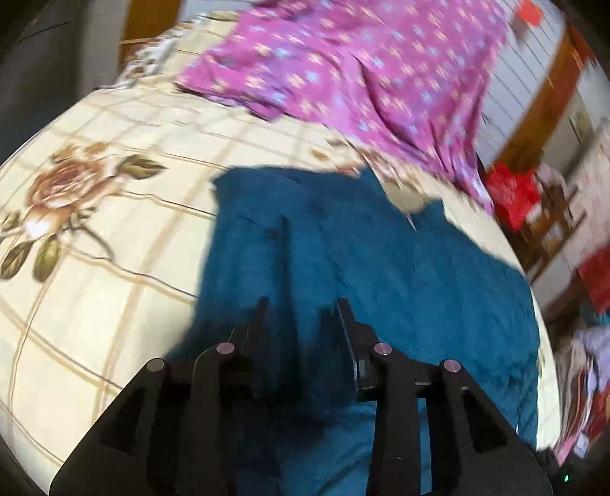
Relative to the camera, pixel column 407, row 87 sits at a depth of 26.2 in.
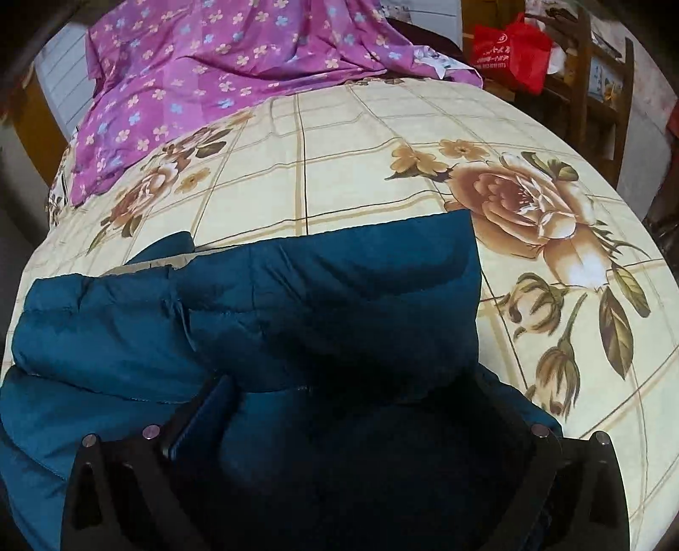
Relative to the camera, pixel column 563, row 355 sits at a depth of 4.4 in.
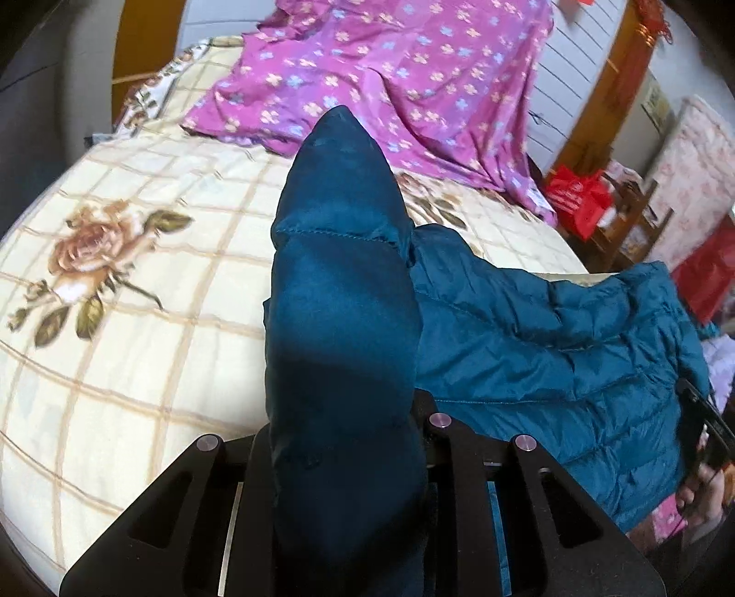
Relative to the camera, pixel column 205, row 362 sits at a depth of 8.6 in.
